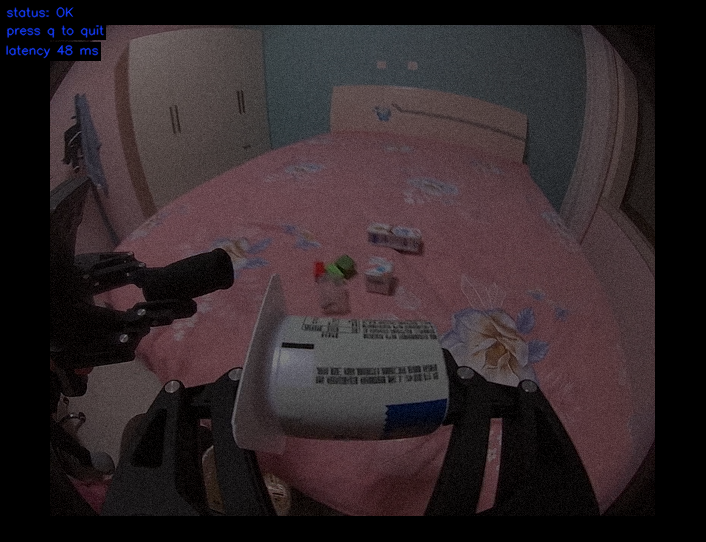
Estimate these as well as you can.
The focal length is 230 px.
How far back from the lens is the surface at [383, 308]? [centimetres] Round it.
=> Its depth is about 40 cm.
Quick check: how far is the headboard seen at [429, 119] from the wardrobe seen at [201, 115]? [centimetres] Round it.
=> It's about 204 cm.
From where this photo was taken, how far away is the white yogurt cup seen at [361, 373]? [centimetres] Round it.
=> I'd say 6 cm.
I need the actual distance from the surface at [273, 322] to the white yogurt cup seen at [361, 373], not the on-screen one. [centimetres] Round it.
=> That's roughly 3 cm.
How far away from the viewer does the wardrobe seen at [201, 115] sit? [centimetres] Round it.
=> Looks like 142 cm.
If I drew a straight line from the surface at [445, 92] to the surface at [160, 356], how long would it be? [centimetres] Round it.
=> Around 227 cm.
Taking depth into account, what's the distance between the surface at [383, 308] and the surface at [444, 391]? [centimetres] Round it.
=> Roughly 34 cm.
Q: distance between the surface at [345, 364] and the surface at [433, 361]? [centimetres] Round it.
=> About 3 cm, straight-line.
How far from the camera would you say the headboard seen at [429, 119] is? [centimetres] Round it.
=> The headboard seen at [429, 119] sits about 157 cm away.
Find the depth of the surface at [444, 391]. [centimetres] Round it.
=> Close to 6 cm.
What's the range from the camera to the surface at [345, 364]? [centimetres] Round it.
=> Somewhere near 6 cm.
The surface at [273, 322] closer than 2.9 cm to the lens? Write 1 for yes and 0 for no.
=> 0
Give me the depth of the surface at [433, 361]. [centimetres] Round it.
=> It's 7 cm away.
